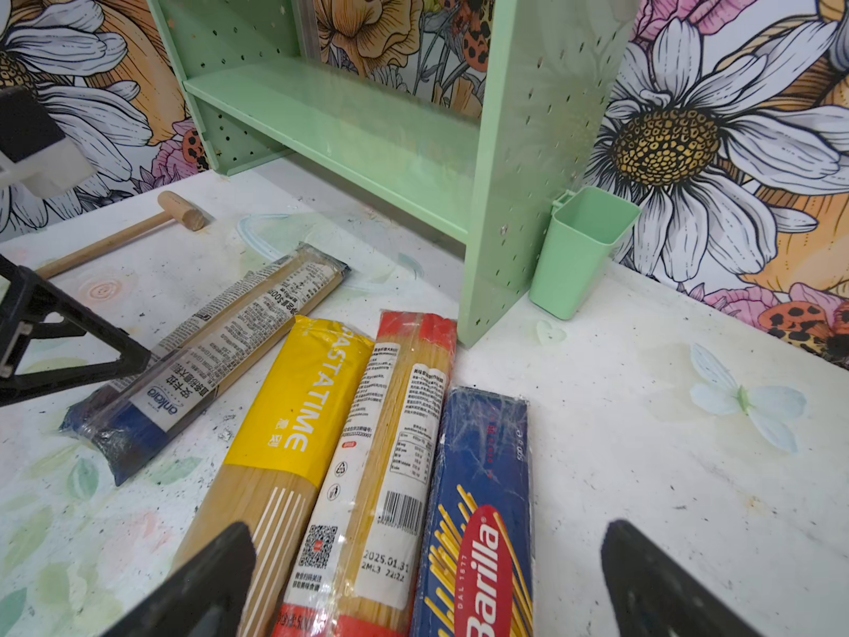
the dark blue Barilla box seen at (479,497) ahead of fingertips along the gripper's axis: 10.4 cm
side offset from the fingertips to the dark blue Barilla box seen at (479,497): Right by 3.6 cm
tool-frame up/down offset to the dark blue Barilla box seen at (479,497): Down by 10.7 cm
